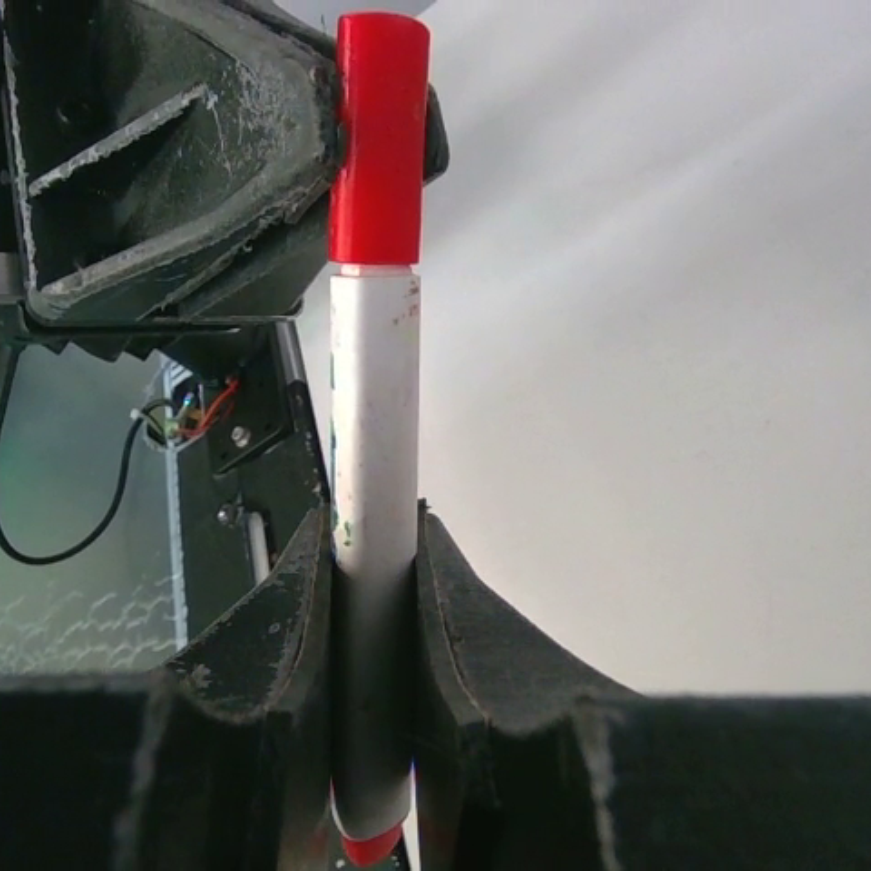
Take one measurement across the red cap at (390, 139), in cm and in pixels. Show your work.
True size ≈ 1.0 cm
Endpoints: (348, 137), (426, 141)
Size in pixels = √((426 - 348)² + (141 - 137)²) = 78 px
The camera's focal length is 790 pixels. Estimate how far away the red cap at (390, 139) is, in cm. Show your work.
Depth = focal length × true size / size in pixels = 790 × 1.0 / 78 = 10.1 cm
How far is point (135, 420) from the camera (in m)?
0.637
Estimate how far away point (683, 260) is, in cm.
40.9
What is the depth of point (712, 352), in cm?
37.6
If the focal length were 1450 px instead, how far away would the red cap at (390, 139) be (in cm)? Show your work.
Depth = focal length × true size / size in pixels = 1450 × 1.0 / 78 = 18.6 cm
